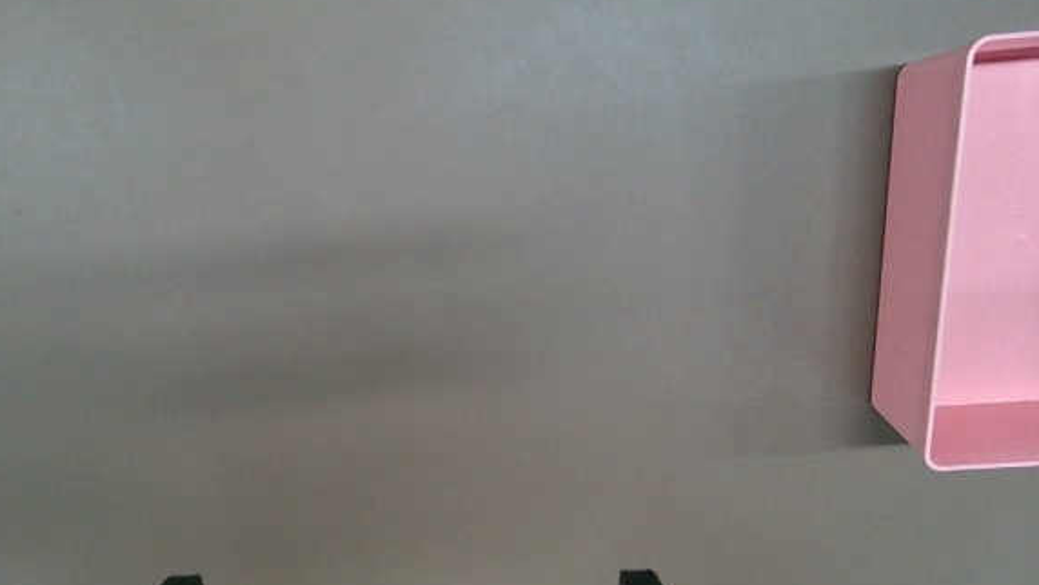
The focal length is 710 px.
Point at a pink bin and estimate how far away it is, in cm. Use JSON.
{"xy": [956, 358], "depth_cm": 61.6}
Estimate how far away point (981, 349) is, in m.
0.613
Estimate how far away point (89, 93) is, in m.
0.596
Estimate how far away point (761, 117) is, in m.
0.577
